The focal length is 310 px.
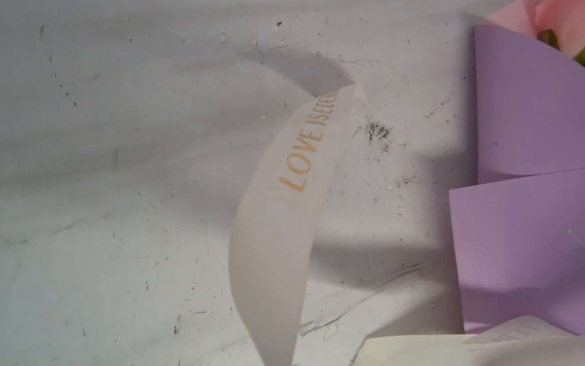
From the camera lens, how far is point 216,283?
0.184m

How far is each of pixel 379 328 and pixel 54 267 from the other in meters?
0.198

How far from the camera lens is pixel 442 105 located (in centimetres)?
23.2

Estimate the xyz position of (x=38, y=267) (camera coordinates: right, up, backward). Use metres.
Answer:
(-0.136, -0.043, -0.164)

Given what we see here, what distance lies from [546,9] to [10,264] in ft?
1.226

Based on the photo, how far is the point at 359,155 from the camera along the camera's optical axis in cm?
21.4

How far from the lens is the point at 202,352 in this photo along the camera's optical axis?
0.588 feet

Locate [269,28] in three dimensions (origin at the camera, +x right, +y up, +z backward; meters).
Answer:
(-0.015, 0.090, -0.206)

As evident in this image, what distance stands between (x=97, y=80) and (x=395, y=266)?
21.2 centimetres

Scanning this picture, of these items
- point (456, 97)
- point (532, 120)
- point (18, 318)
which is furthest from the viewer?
point (456, 97)

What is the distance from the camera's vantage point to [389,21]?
0.745ft

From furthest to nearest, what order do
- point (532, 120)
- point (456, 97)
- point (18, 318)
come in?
point (456, 97)
point (532, 120)
point (18, 318)

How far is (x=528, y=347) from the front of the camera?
0.169 meters

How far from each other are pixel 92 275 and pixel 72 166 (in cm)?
5.8

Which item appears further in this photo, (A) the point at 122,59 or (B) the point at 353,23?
(B) the point at 353,23

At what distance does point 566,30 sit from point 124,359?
0.346 meters

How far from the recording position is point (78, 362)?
0.164 m

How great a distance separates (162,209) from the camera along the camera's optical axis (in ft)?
0.594

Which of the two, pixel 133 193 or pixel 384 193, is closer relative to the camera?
pixel 133 193

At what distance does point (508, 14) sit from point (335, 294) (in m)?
0.236

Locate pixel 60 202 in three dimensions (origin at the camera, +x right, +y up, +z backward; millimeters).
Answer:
(-127, -11, -169)

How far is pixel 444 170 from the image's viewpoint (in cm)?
22.9
